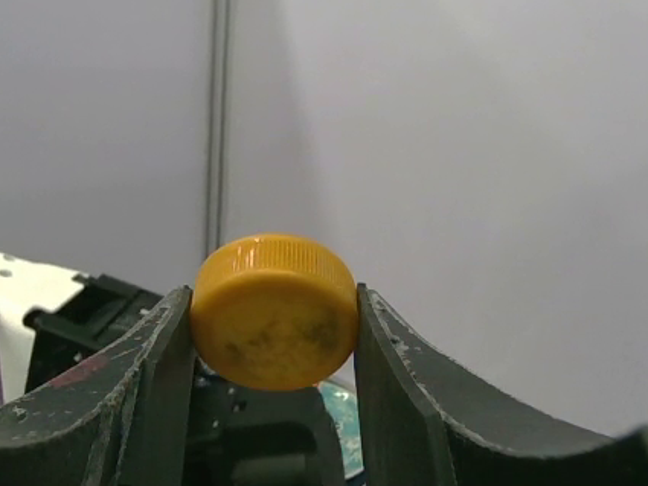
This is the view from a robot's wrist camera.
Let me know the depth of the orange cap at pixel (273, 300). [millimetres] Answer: It's about 130 millimetres away.
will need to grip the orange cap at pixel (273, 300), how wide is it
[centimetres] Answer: The orange cap at pixel (273, 300): about 3.6 centimetres.
